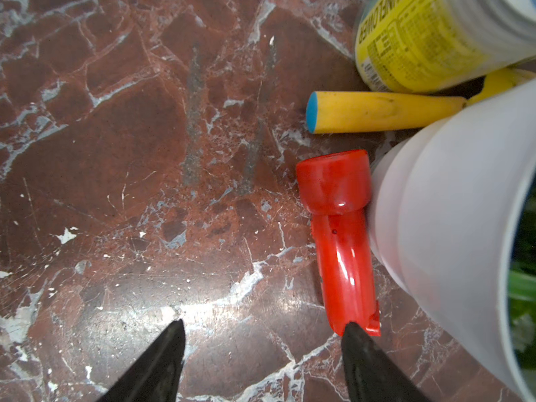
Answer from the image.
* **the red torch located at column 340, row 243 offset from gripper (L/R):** 2 in to the right.
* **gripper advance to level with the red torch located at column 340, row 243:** 2 in.
